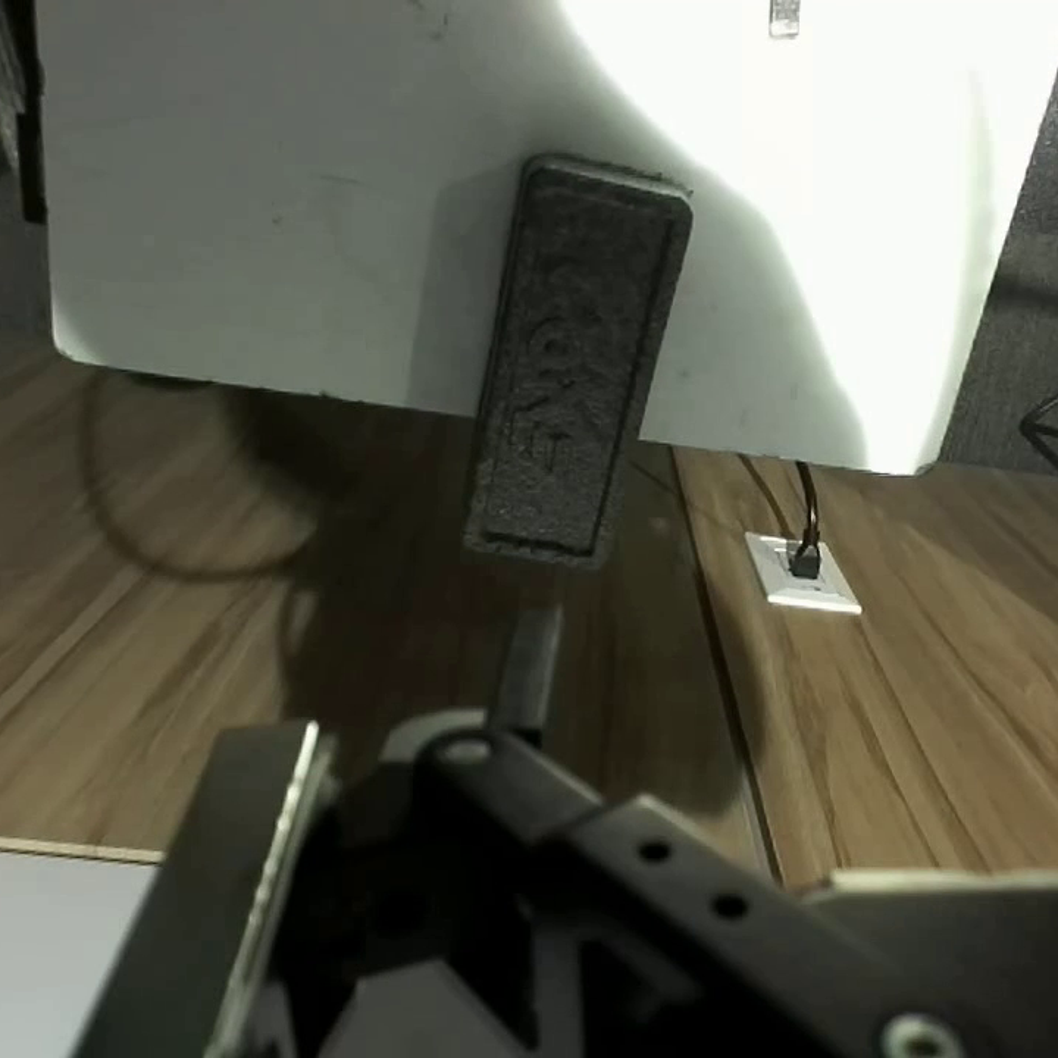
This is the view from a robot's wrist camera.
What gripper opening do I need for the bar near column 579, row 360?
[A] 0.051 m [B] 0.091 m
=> [A] 0.051 m
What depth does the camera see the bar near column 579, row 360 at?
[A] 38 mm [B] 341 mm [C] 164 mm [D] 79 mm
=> [B] 341 mm
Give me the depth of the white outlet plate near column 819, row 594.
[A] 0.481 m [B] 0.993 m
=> [B] 0.993 m
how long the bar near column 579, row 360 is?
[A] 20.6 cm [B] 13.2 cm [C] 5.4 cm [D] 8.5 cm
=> [B] 13.2 cm
